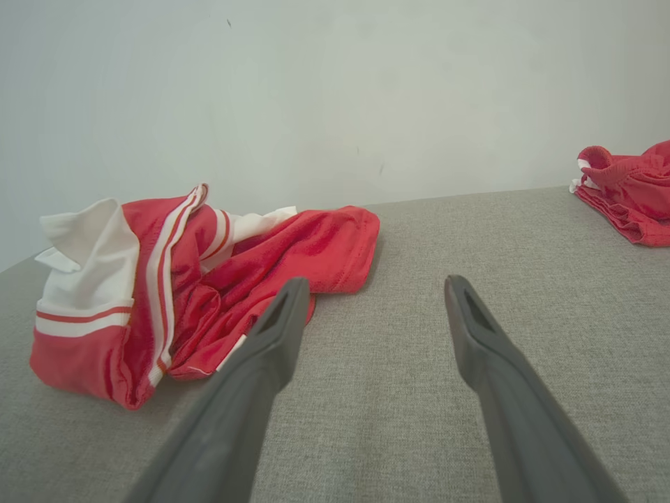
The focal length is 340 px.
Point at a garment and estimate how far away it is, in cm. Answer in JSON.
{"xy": [172, 267], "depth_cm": 23.0}
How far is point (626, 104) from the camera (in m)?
0.49
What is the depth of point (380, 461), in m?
0.16
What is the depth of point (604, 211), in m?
0.32
